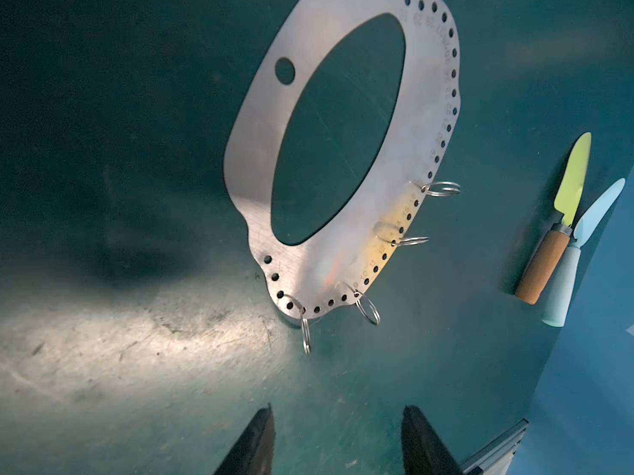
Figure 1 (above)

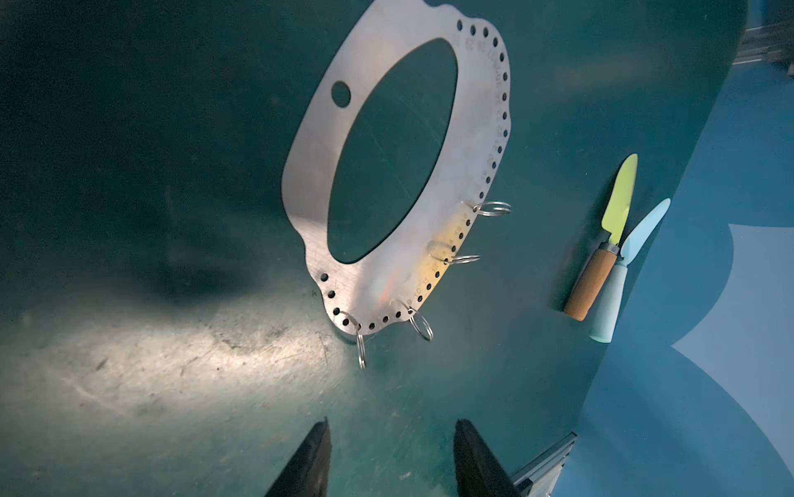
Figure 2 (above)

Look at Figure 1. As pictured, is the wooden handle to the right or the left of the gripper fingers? right
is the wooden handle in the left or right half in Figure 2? right
